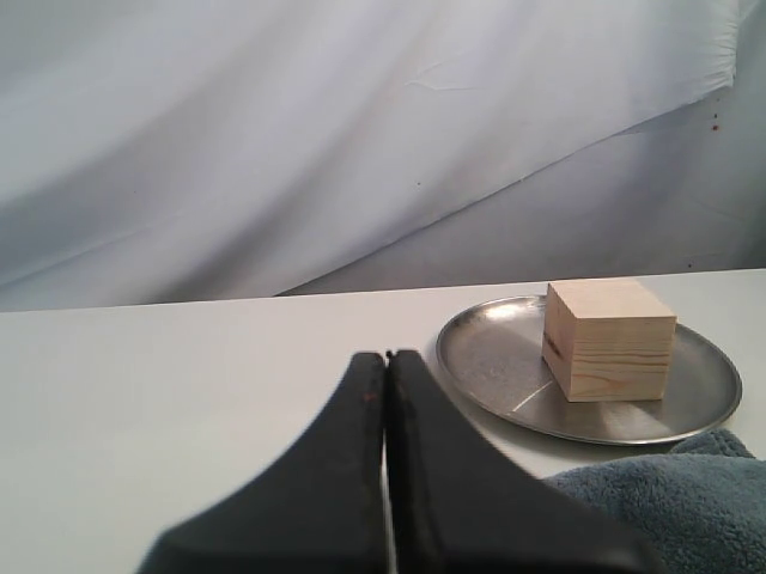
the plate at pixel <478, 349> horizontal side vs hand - Right
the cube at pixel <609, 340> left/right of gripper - Right
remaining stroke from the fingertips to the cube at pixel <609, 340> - 0.23 m
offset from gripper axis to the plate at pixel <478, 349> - Right: 0.07 m and down: 0.16 m
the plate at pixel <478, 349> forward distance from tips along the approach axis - 0.31 m
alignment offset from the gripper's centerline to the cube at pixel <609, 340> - Right: 0.14 m and down: 0.11 m
